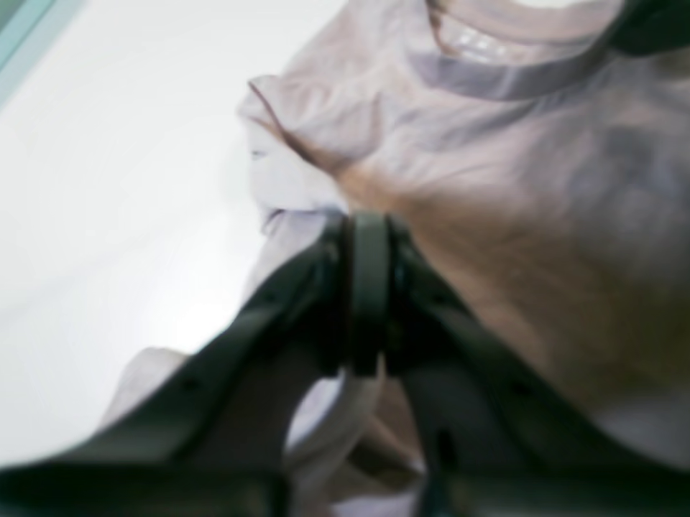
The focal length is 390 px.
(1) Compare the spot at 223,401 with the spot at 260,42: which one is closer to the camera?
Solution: The spot at 223,401
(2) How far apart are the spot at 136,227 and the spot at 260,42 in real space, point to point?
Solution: 0.209 m
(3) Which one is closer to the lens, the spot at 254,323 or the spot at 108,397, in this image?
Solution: The spot at 254,323
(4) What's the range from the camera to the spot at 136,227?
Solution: 0.362 m
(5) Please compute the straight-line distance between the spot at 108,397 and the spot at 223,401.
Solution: 0.329 m
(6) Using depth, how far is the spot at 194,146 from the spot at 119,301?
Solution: 0.154 m
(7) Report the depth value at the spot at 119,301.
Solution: 0.345 m
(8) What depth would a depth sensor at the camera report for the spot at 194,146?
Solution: 0.368 m
